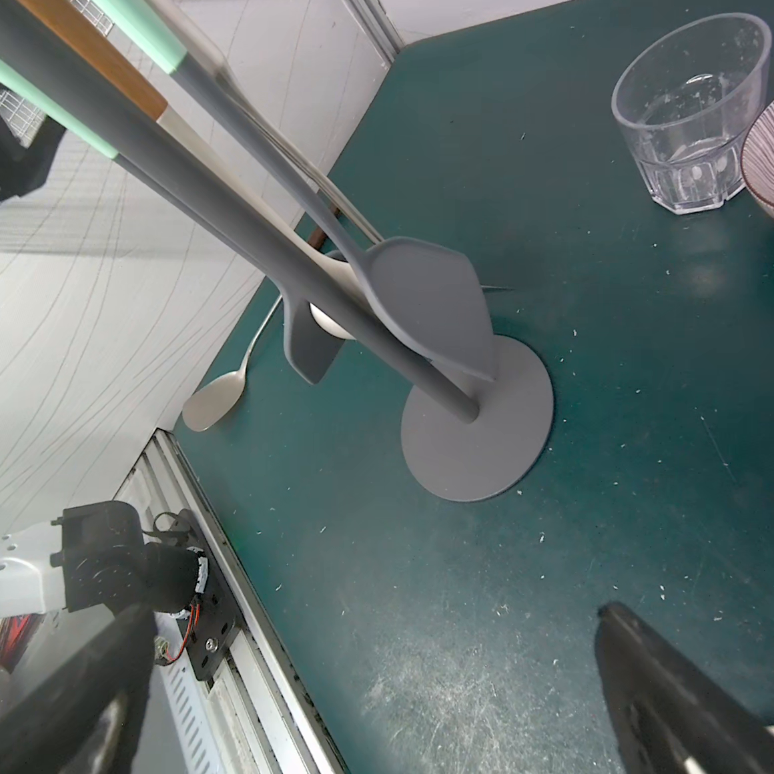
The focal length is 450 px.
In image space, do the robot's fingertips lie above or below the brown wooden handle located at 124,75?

below

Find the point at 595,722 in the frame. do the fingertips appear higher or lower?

higher

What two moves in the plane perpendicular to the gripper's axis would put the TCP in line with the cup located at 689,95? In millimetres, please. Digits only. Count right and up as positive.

224, 112

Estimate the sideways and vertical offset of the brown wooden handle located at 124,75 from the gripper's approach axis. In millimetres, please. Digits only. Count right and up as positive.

-101, 108

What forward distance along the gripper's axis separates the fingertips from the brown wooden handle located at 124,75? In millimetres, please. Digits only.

150

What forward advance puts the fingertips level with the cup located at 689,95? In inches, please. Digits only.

12.2

